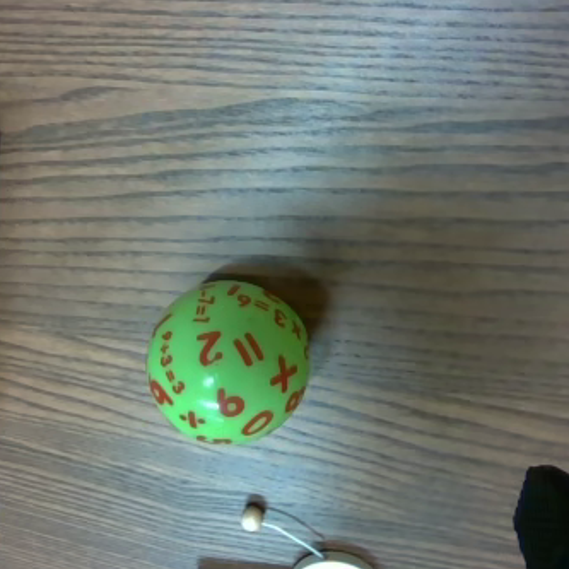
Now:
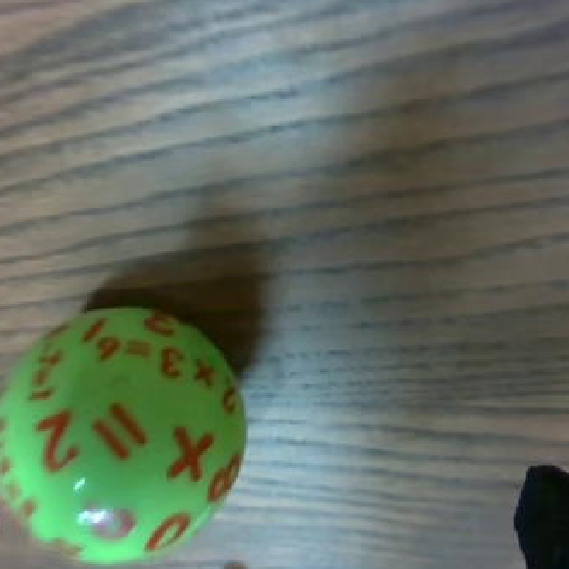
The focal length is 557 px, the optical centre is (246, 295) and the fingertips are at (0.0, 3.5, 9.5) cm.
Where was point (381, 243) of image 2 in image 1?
[414, 275]
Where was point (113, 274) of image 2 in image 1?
[230, 262]
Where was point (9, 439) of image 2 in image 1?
[173, 344]
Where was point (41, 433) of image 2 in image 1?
[200, 341]
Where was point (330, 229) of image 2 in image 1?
[383, 260]
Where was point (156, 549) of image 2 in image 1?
[247, 433]
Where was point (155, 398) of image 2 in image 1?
[270, 335]
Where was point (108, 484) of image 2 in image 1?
[236, 379]
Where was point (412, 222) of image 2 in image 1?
[436, 266]
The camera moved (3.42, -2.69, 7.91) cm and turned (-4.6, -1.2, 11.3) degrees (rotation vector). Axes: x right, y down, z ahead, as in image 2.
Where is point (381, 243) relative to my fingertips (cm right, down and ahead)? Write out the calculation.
Match in image 1: (414, 275)
Lens distortion: small
Without the rotation = (414, 275) rotated by (4.6, 1.2, -11.3) degrees = (416, 196)
Shift in y = 196 - 243 = -47 px
Pixels from centre = 196 - 295 = -99 px
Depth = (focal length · move down - pixels from centre · move ahead) / shift = (557 · (-2.69) - (-99) · 7.91) / (-47) = (-1498.33 - (-783.09)) / (-47) = -715.24 / (-47) = 15.2 cm
Right of the camera = (x - centre x) · depth / focal length = (381 - 246) · 15.2 / 557 = 3.7 cm
Down from the camera = (y - centre y) · depth / focal length = (243 - 295) · 15.2 / 557 = -1.4 cm
From the fingertips = (right, down, depth) - fingertips = (3.7, -1.4, 15.2) - (0.0, 3.5, 9.5) = (3.7, -4.9, 5.7) cm
Between the fingers? no
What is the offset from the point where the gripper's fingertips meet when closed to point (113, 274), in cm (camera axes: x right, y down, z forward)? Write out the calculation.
Match in image 1: (230, 262)
Lens distortion: small
Without the rotation = (230, 262) rotated by (4.6, 1.2, -11.3) degrees = (231, 220)
Shift in x = 231 - 113 = 118 px
Pixels from centre = 231 - 246 = -15 px
Depth = (focal length · move right - pixels from centre · move ahead) / shift = (557 · 3.42 - (-15) · 7.91) / 118 = (1904.94 - (-118.65)) / 118 = 2023.59 / 118 = 17.1 cm
Right of the camera = (x - centre x) · depth / focal length = (113 - 246) · 17.1 / 557 = -4.1 cm
Down from the camera = (y - centre y) · depth / focal length = (274 - 295) · 17.1 / 557 = -0.6 cm
From the fingertips = (right, down, depth) - fingertips = (-4.1, -0.6, 17.1) - (0.0, 3.5, 9.5) = (-4.1, -4.1, 7.6) cm
Between the fingers? no
